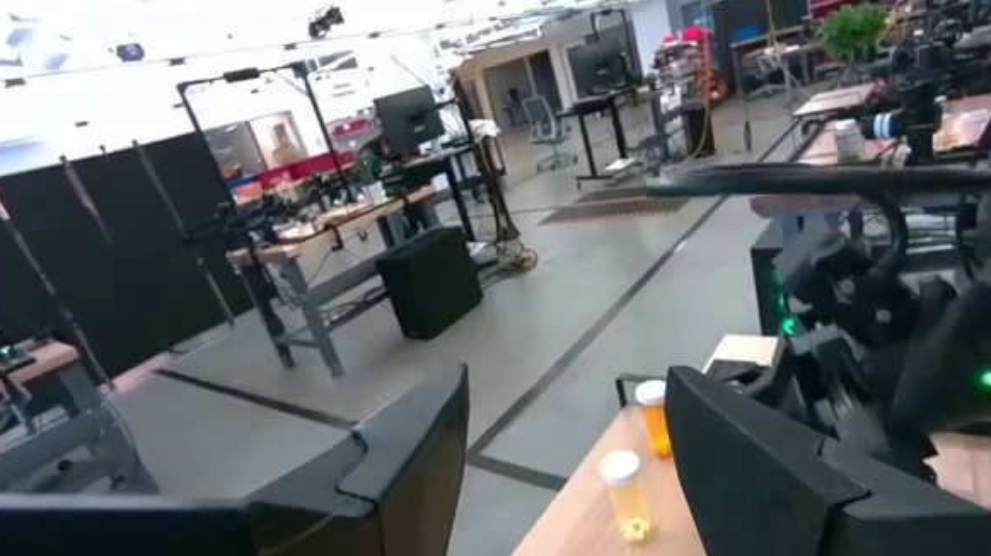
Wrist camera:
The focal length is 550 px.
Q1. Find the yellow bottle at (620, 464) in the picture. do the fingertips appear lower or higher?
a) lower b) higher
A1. b

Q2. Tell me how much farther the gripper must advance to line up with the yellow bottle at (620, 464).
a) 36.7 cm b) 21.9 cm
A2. b

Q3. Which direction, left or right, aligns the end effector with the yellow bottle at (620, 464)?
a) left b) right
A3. b

